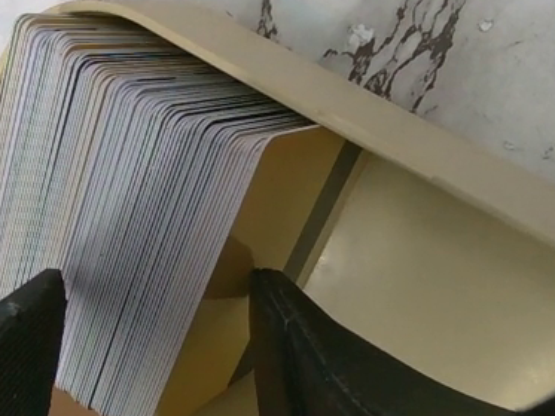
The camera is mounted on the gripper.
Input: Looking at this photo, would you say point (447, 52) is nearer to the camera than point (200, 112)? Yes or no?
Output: No.
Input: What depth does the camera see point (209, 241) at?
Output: 12.8 cm.
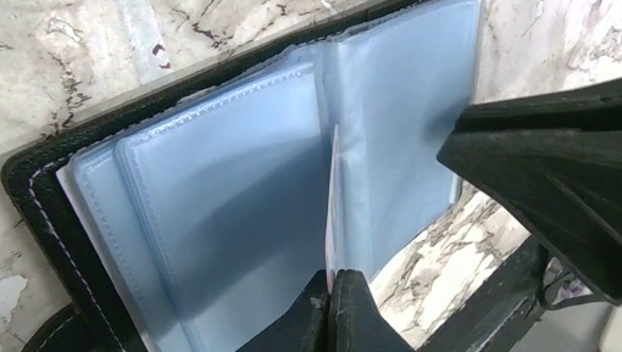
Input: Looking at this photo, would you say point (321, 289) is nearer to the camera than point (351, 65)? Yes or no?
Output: Yes.
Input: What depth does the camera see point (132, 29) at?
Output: 11.8 cm.
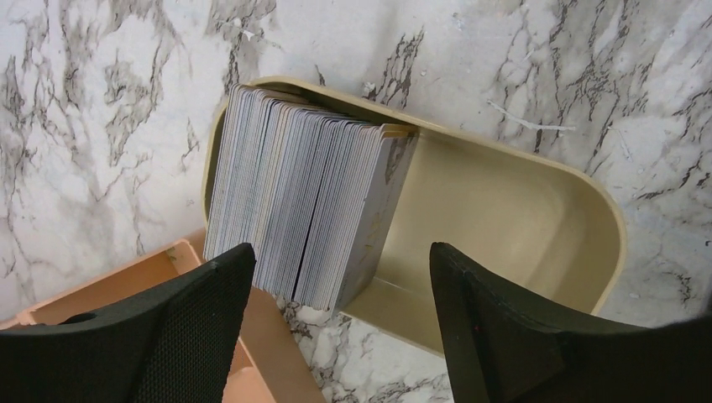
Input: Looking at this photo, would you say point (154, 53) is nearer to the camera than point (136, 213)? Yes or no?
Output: Yes.
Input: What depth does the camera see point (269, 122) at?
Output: 14.9 cm.
